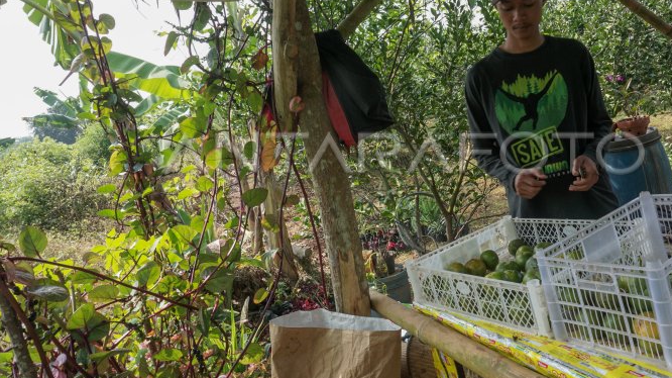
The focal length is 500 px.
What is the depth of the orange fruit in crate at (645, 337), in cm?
106.2
